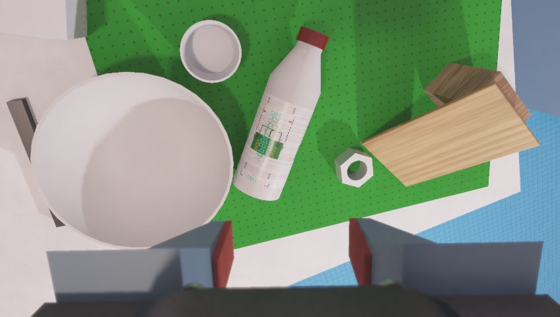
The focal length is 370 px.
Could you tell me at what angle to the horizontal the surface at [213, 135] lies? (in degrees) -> 57°
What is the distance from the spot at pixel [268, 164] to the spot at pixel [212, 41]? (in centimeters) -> 13 cm
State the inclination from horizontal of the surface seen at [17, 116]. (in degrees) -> 0°
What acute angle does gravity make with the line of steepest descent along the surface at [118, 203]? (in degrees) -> 46°
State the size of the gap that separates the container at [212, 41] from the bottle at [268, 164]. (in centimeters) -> 3 cm
